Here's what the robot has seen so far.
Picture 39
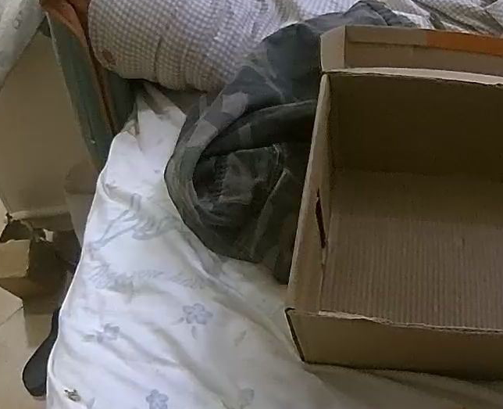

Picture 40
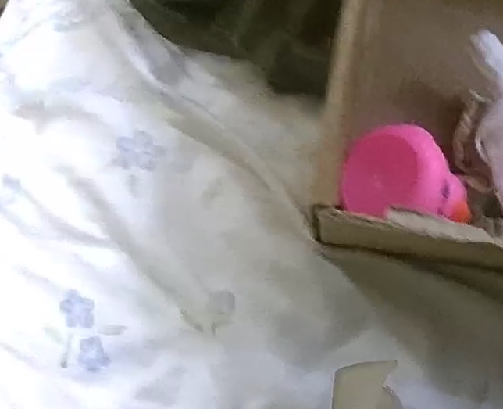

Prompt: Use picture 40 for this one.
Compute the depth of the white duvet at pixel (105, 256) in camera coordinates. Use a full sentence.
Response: The depth at the white duvet at pixel (105, 256) is 19.5 centimeters.

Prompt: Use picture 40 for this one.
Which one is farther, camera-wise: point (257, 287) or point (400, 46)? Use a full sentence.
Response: Of the pair point (257, 287) and point (400, 46), the one farther out is point (400, 46).

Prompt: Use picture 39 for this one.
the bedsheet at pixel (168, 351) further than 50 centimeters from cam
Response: no

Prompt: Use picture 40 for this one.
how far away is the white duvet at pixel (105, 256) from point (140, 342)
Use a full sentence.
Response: A string stretched from point (140, 342) to the white duvet at pixel (105, 256) would measure 3.9 centimeters.

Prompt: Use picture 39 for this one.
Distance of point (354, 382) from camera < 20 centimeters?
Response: no

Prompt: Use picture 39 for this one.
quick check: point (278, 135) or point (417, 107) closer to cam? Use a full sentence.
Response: In the comparison between point (278, 135) and point (417, 107), the closer to the camera is point (417, 107).

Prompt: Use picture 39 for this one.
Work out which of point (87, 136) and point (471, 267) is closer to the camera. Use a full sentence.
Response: The nearer to the camera, of point (87, 136) and point (471, 267), is point (471, 267).

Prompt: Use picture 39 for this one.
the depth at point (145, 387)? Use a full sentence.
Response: Along the camera's viewing axis, point (145, 387) is 30.7 centimeters out.

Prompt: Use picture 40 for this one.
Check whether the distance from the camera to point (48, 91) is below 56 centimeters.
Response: yes

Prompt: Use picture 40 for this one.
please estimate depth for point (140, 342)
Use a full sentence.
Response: The distance from the camera to point (140, 342) is 18.0 centimeters.

